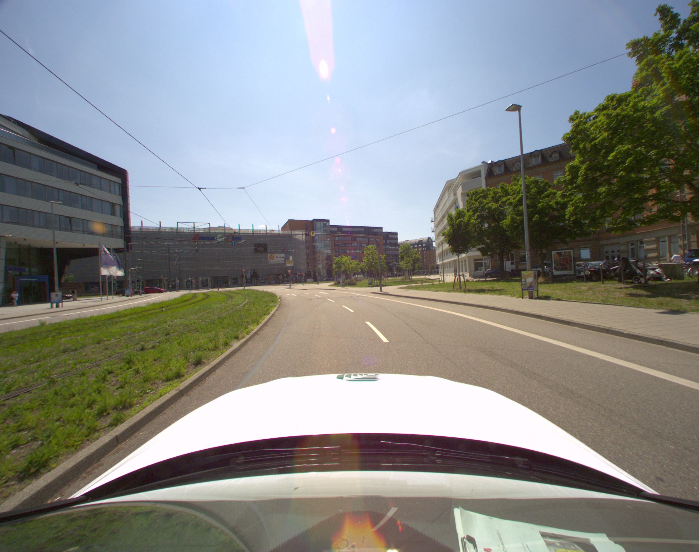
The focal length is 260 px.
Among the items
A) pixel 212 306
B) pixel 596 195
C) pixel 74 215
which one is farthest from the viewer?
pixel 74 215

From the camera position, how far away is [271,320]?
10.2 meters

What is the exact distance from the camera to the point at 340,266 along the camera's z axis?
170ft

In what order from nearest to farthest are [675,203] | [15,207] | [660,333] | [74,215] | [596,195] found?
1. [660,333]
2. [675,203]
3. [596,195]
4. [15,207]
5. [74,215]

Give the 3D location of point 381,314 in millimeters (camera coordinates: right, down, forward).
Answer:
(1107, 1649, 10786)

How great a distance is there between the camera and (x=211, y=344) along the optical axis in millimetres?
5997

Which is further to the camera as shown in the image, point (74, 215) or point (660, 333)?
point (74, 215)

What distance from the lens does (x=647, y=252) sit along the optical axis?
94.0 ft

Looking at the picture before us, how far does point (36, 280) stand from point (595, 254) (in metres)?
76.4

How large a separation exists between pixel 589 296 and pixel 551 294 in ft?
4.28

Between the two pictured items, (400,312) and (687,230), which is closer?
(400,312)

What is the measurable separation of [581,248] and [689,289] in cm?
3230

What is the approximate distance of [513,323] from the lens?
7759 mm

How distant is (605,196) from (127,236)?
6042 centimetres

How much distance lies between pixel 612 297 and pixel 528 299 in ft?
9.04

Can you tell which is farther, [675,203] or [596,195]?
[596,195]

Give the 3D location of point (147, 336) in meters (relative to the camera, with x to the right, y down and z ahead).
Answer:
(-5.94, 1.76, 7.52)

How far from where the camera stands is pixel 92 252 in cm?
4305

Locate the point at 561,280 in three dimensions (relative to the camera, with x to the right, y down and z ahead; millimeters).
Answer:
(14974, 413, 18908)

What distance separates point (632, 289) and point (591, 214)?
431cm

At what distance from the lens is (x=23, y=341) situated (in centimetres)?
778

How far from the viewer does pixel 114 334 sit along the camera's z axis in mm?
8134

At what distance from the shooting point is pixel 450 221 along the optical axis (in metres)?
19.6
